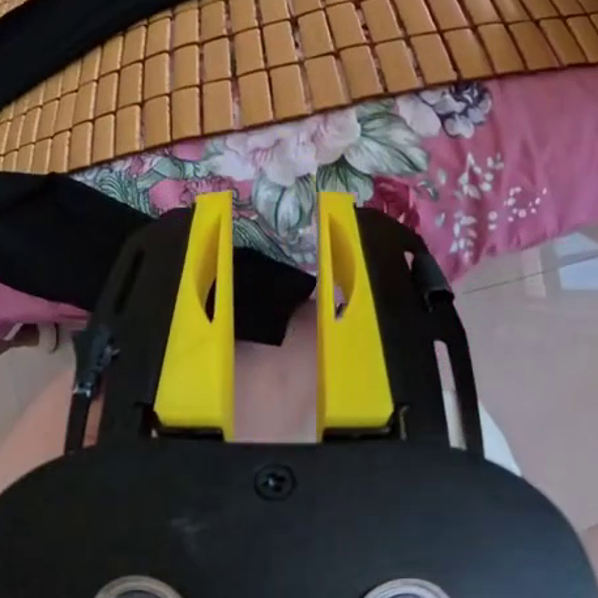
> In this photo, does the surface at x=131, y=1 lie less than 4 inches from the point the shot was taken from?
No
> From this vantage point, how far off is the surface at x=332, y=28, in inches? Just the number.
7.7
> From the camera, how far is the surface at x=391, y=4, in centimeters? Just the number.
18.7
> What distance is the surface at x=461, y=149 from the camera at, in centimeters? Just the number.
18.8
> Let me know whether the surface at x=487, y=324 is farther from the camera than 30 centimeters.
Yes
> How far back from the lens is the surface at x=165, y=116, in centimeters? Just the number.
21.7
